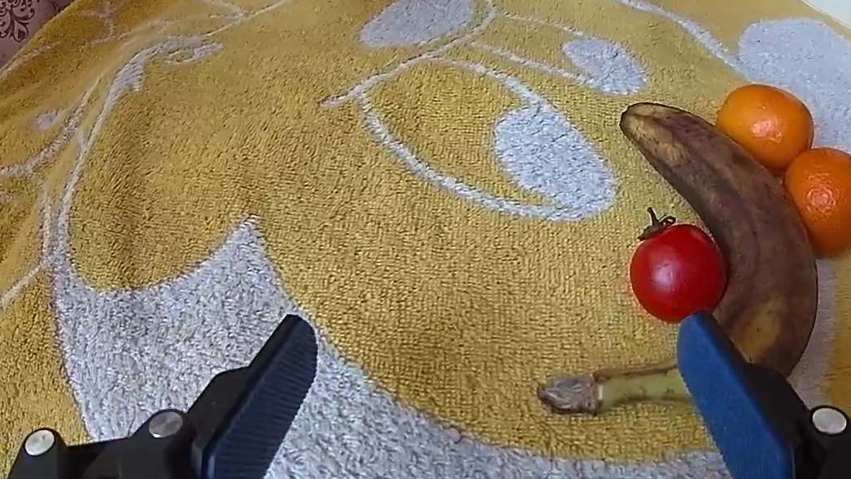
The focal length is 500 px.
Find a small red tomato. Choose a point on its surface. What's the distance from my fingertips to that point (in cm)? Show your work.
Where the fingertips would meet: at (495, 311), depth ≈ 13.1 cm
Small red tomato: at (675, 269), depth ≈ 13.6 cm
Ahead = object depth − fingertip depth = 13.6 − 13.1 = 0.5 cm
Right of the fingertips ≈ 5.2 cm
Down from the fingertips ≈ -0.9 cm
Straight-line distance = √(ahead² + right² + down²) = √(0.5² + 5.2² + (-0.9)²) = 5.3 cm
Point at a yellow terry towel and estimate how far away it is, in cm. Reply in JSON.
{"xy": [403, 162], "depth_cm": 18.5}
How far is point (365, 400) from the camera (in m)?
0.127
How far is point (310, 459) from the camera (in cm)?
11.3
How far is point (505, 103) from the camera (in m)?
0.203
